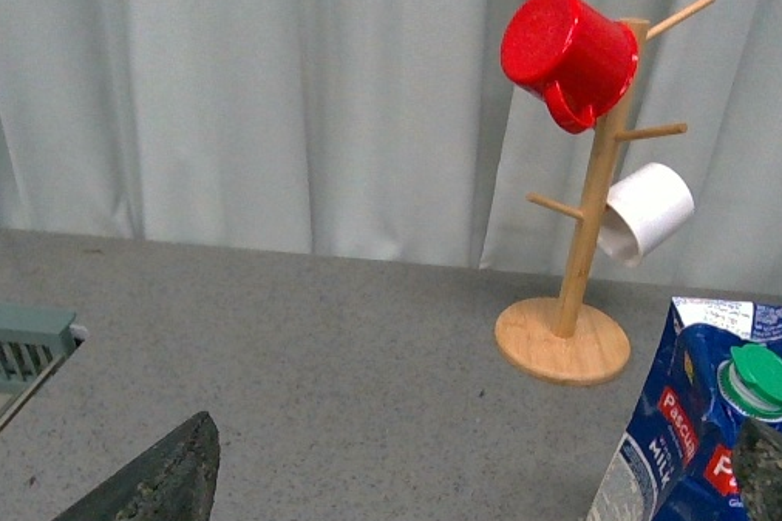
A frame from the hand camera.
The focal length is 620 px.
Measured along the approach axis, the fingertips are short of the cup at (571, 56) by 34.9 cm.
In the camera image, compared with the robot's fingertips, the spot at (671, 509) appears lower.
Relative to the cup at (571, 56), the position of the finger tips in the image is lower.
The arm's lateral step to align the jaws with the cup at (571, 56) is 9.2 cm to the right.
